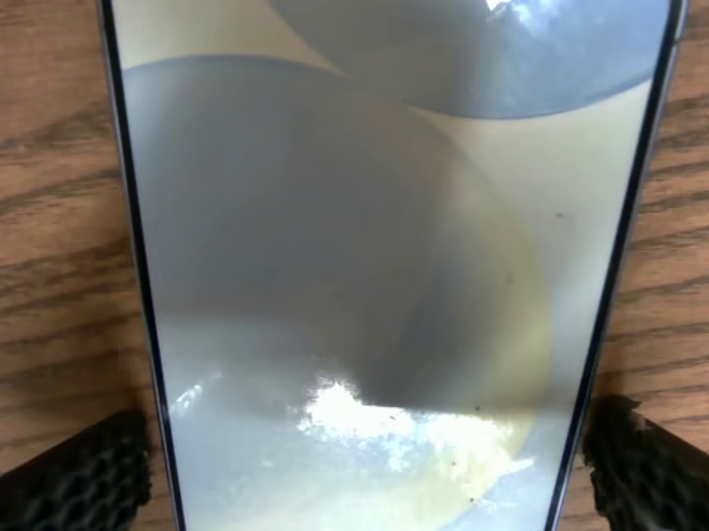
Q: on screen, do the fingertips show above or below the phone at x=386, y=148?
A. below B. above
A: A. below
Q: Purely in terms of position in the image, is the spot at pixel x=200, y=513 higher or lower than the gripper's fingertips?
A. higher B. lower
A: B. lower
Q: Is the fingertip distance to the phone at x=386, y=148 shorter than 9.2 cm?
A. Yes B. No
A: A. Yes
